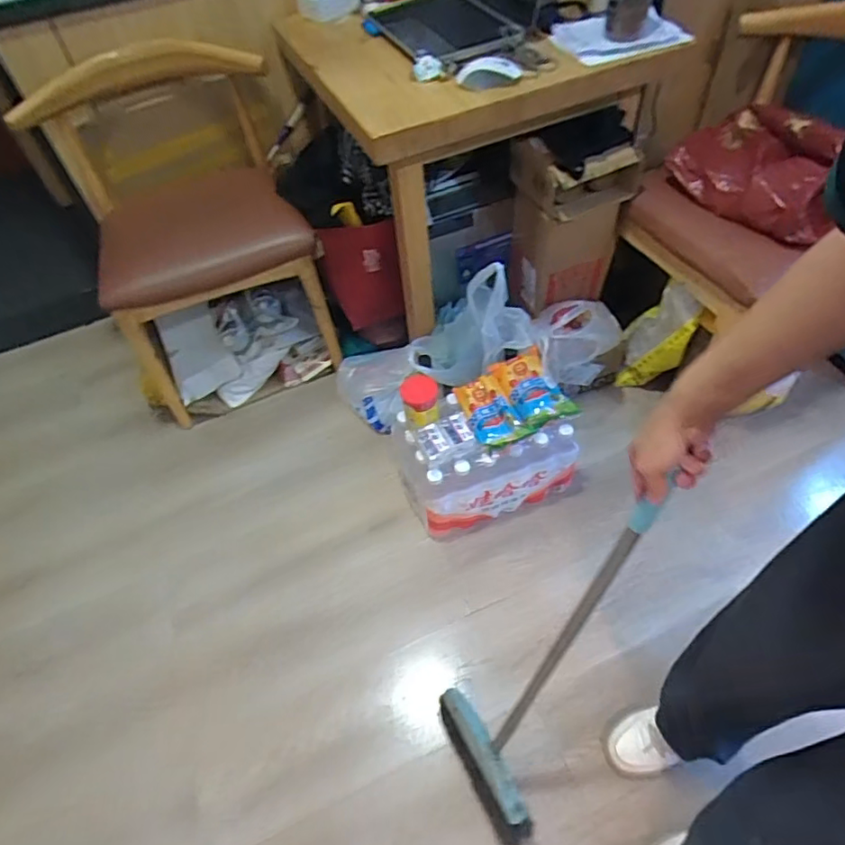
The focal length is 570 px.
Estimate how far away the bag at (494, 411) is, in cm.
123.4
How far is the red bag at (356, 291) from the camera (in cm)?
152.9
